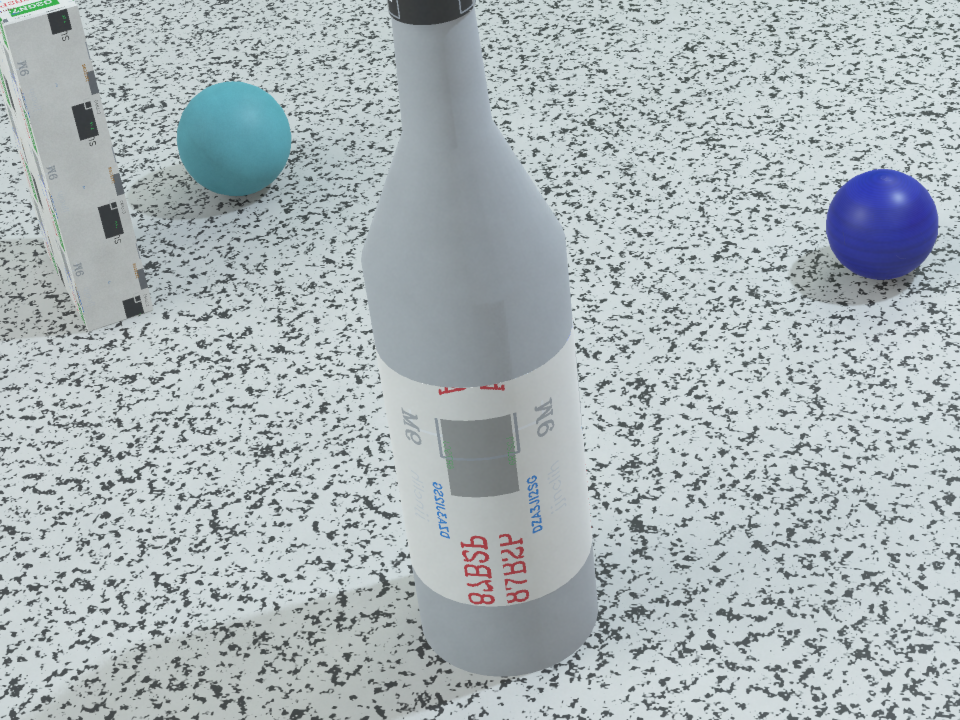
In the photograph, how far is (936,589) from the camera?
0.78 meters

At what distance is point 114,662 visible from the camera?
2.608ft

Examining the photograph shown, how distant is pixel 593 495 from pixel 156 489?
0.21 meters

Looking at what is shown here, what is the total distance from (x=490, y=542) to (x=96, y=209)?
0.35m

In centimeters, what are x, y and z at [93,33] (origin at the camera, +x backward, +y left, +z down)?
(-130.3, 27.1, -22.9)

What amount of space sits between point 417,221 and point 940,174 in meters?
0.48

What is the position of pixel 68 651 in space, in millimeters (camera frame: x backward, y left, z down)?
(-803, 178, 126)

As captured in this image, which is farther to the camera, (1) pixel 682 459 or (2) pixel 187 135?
(2) pixel 187 135

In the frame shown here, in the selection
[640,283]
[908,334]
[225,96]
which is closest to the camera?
[908,334]

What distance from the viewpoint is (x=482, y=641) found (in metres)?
0.76

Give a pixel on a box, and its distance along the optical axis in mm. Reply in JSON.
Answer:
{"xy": [70, 159], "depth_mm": 944}

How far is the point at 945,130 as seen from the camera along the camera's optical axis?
107.9 cm

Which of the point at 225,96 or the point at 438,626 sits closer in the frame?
the point at 438,626

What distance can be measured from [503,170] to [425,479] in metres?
0.13

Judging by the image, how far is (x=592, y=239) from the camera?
3.360 ft

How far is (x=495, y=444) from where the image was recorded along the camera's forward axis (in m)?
0.69

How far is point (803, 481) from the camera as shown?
84.4 cm

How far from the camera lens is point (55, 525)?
0.87m
